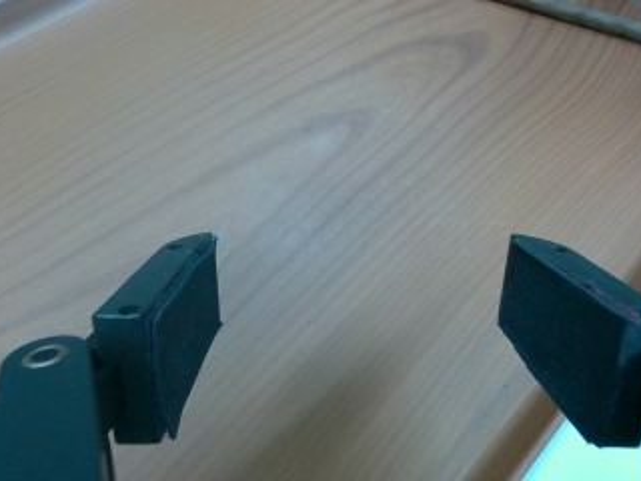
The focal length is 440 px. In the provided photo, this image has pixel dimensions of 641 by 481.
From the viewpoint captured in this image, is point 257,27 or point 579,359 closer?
point 579,359

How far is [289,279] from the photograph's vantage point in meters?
0.152

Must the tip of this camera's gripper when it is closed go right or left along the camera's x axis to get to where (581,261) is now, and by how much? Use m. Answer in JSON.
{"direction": "right", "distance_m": 0.043}

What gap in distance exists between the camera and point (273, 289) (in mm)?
151

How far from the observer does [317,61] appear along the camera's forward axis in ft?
0.640

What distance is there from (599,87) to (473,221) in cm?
10.0

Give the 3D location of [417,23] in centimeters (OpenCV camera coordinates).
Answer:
(4.7, -10.4, 20.8)

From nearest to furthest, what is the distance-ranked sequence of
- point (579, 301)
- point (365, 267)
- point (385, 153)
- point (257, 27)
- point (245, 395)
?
point (579, 301), point (245, 395), point (365, 267), point (385, 153), point (257, 27)

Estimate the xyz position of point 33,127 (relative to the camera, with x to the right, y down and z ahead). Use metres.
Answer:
(-0.116, -0.045, 0.173)

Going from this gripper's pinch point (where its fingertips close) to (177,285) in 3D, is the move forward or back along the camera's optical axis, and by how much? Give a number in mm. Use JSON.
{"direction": "back", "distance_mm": 36}

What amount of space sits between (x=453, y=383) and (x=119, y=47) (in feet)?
0.641

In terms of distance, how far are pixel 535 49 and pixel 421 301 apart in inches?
5.58

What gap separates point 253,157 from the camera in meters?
0.172

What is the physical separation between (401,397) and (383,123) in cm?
10.9

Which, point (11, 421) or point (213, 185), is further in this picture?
point (213, 185)

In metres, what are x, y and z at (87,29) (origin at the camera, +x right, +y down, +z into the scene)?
(-0.107, -0.097, 0.197)

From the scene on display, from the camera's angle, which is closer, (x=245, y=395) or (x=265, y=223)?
(x=245, y=395)

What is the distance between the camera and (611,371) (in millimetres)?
70

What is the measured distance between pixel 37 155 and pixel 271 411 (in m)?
0.132

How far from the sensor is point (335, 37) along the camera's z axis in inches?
7.94

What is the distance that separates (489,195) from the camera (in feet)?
0.561

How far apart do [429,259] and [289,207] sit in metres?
0.055

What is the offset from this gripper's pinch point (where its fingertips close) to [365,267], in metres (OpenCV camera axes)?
(0.007, 0.002, 0.042)

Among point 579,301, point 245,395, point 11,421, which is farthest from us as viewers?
point 245,395

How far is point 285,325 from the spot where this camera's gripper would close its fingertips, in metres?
0.044

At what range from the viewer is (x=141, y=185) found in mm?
164

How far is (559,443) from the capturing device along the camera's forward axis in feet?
0.444
